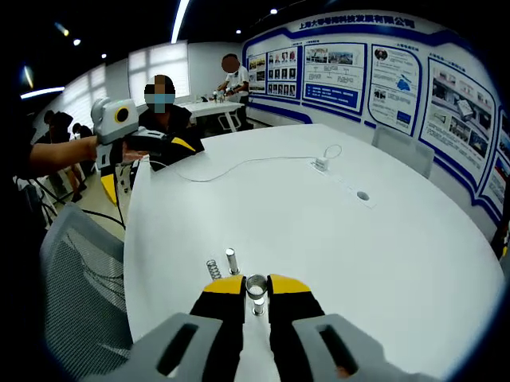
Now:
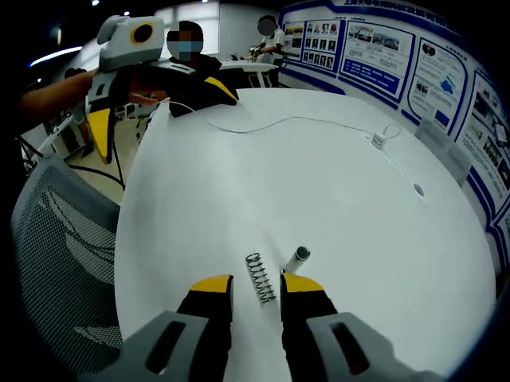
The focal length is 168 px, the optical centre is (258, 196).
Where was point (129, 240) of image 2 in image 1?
[134, 263]
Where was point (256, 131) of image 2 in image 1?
[216, 178]
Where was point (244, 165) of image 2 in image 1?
[206, 206]
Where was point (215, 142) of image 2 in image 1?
[186, 191]
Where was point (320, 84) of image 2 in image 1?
[286, 113]
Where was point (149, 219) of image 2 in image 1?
[146, 248]
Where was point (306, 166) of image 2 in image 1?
[251, 200]
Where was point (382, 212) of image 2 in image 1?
[315, 223]
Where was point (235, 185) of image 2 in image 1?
[200, 221]
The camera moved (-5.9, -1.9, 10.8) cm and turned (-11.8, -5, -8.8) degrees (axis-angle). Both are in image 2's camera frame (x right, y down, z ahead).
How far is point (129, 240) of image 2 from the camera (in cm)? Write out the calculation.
Match in image 1: (134, 263)
Lens distortion: too large to triangulate
Depth by eye ≈ 16.7 cm
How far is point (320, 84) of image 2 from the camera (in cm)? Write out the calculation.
Match in image 1: (286, 113)
Lens distortion: too large to triangulate
Depth by eye ≈ 245.9 cm
